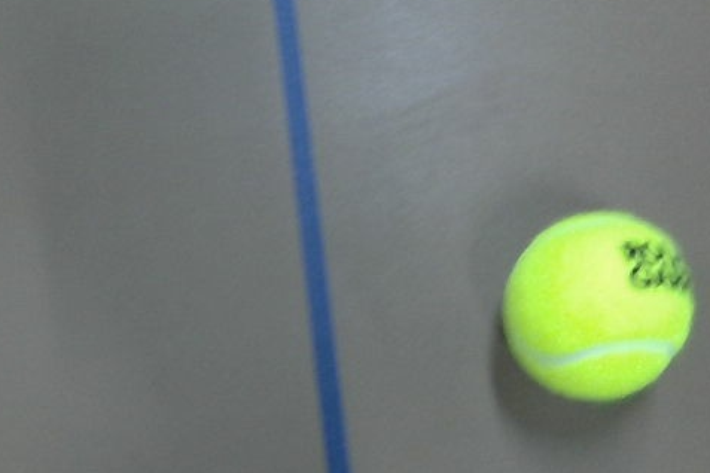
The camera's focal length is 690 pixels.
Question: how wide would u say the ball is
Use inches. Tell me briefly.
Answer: My estimate is 2.5 inches.

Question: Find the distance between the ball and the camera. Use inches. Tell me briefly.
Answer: Roughly 9.1 inches from the viewpoint.

